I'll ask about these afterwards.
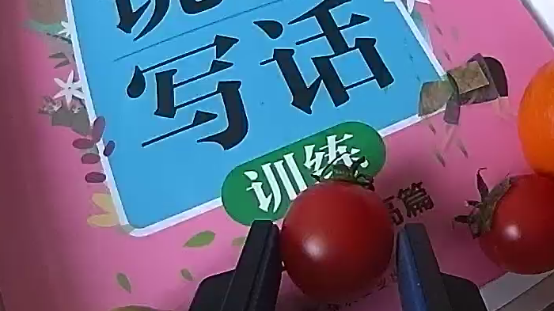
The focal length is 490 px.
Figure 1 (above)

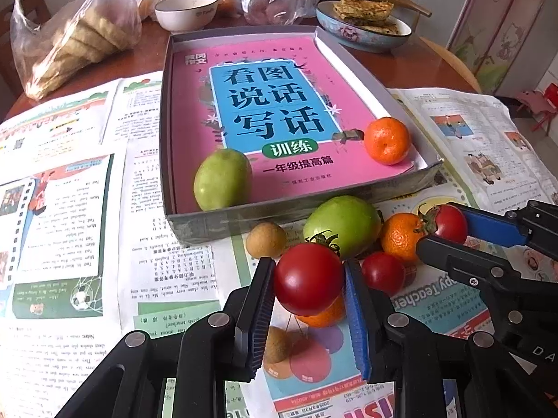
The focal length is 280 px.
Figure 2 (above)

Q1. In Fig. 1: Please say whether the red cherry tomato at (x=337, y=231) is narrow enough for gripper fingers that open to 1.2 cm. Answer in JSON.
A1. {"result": false}

